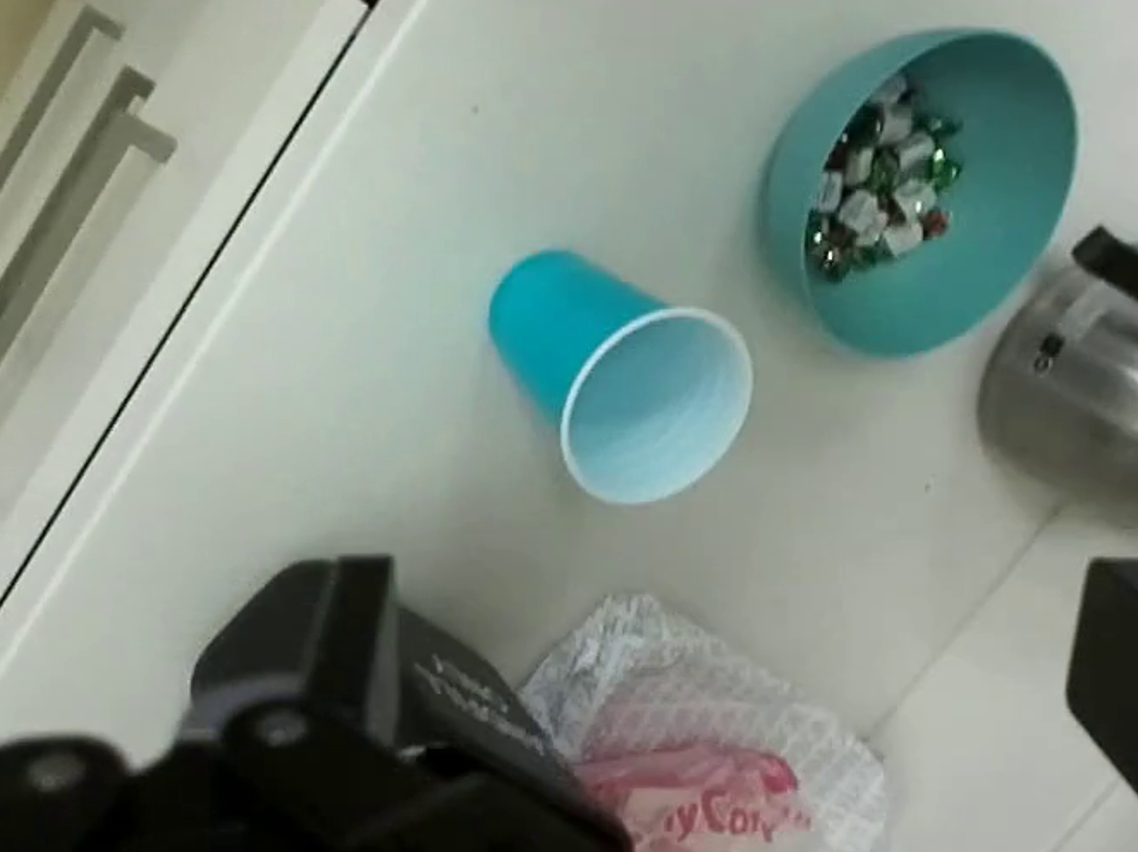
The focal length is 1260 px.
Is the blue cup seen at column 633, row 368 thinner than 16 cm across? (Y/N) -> Y.
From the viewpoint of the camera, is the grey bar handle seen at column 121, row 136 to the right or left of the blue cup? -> left
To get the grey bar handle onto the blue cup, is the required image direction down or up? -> down
